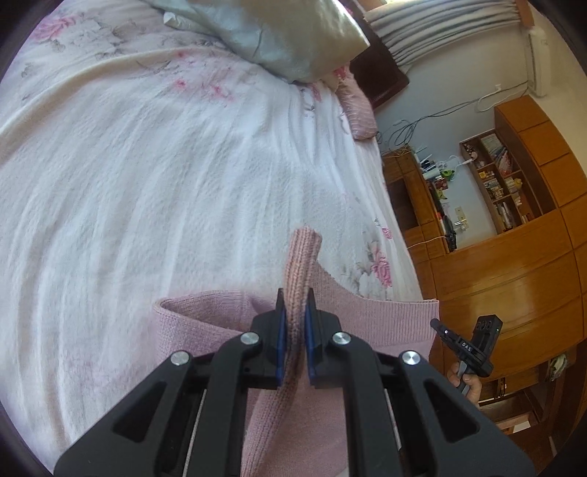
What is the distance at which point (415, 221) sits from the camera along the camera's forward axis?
1.883 m

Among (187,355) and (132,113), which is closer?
(187,355)

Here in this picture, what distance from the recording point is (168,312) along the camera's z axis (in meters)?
0.133

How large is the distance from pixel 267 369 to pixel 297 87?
2.170 ft

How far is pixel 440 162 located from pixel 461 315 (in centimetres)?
172.2

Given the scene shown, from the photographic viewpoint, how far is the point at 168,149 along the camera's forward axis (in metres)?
0.195

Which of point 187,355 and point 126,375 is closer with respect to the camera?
point 187,355

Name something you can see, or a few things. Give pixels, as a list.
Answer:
- pink sweater (367, 319)

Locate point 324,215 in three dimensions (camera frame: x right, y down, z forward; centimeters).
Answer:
(5.0, -4.3, 38.0)

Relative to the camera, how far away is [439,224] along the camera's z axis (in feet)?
5.487

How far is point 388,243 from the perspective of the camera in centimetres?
65.4

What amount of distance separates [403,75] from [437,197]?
1.307 meters

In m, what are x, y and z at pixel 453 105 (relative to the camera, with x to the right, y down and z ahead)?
(1.553, -1.325, 1.503)

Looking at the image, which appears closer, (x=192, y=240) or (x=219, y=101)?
(x=192, y=240)

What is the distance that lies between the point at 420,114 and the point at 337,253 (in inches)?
83.47

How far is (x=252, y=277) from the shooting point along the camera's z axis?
224 millimetres

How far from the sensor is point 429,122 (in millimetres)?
1755

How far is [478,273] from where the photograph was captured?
133.2 cm
